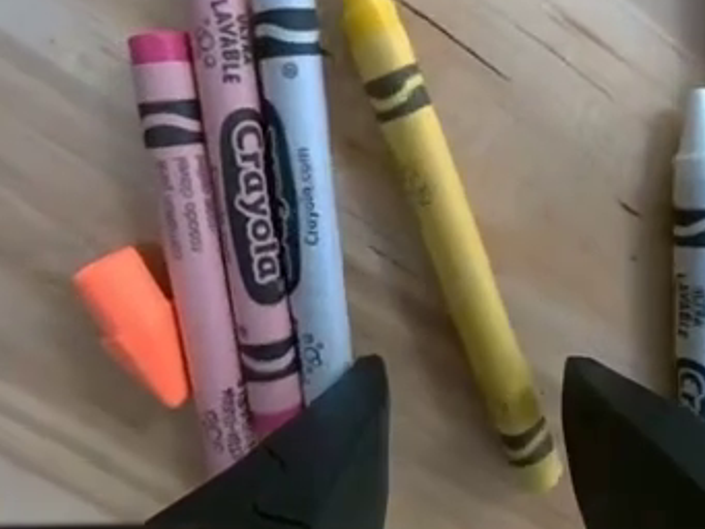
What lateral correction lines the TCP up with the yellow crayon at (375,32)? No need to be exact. 17 millimeters to the left
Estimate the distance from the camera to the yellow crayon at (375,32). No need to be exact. 97 millimeters
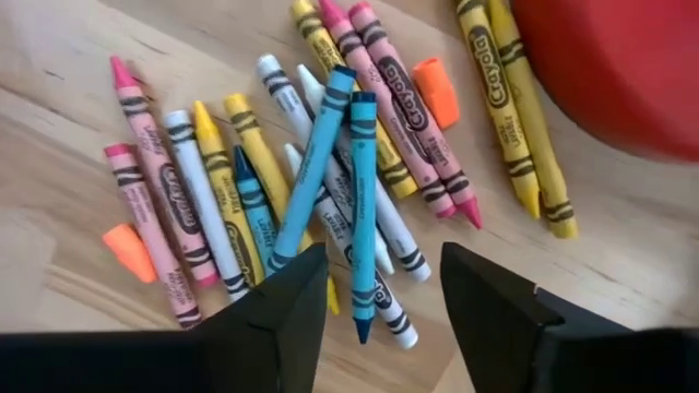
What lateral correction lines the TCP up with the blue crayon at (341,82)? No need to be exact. 16 millimeters to the left
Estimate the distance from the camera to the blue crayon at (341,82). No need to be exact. 118 millimeters
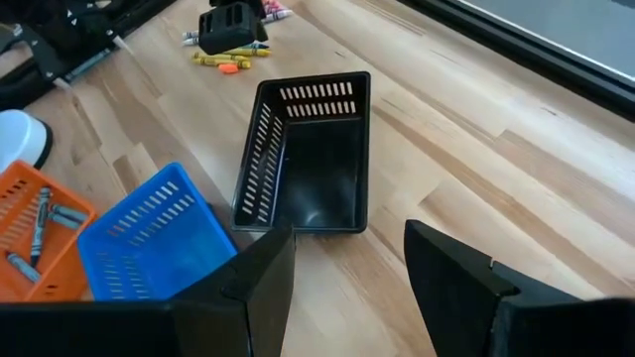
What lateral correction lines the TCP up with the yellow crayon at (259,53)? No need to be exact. 96 millimeters to the left
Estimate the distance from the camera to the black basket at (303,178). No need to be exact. 327 millimeters
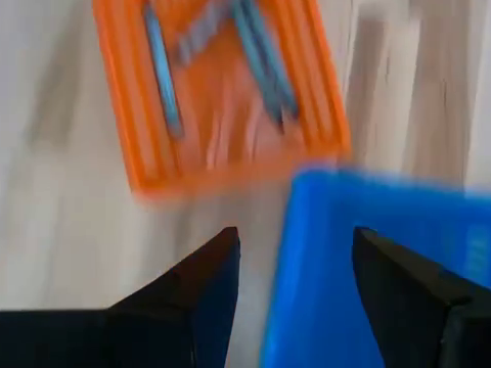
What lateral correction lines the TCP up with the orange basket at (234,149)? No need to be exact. 34 millimeters to the left
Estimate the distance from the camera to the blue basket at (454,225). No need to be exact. 177 millimeters
